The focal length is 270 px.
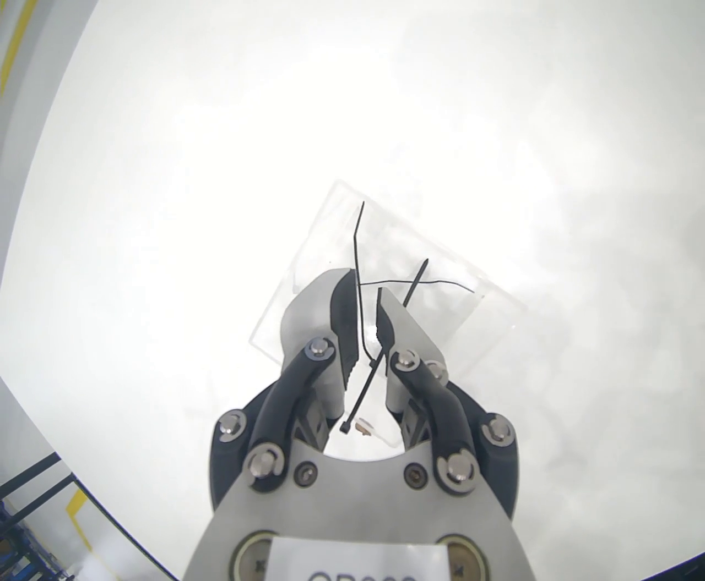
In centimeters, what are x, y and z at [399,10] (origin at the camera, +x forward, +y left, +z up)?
(11.7, -1.9, 13.4)

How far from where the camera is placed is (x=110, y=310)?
21.9 centimetres

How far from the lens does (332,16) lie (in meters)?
0.125

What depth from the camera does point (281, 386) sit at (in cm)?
7.2

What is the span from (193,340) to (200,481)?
15.7cm

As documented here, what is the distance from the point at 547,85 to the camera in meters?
0.111

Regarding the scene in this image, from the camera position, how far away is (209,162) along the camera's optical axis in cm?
16.1

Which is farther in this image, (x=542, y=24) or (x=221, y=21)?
(x=221, y=21)

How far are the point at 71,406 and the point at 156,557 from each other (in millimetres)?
231

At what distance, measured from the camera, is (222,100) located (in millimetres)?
150

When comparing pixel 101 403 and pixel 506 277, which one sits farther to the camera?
pixel 101 403

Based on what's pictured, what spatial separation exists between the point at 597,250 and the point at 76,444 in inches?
21.08

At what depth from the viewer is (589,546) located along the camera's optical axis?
16.4 cm

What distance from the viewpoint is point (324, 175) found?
14.6cm

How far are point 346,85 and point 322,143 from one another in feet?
0.099

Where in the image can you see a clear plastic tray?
(463, 313)

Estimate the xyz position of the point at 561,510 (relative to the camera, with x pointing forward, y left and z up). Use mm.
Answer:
(162, -136, -149)

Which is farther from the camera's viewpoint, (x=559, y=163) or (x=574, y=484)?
(x=574, y=484)
